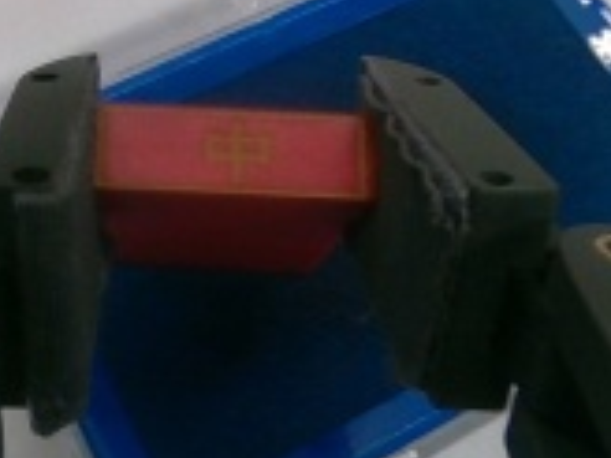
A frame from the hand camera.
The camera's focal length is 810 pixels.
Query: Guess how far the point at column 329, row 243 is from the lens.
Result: 0.119 meters
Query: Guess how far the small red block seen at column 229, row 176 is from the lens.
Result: 0.102 meters
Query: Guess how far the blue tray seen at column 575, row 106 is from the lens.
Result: 0.168 meters
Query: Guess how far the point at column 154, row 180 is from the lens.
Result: 0.100 meters
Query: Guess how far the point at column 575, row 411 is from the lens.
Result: 0.081 meters
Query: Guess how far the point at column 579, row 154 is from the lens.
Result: 0.164 meters
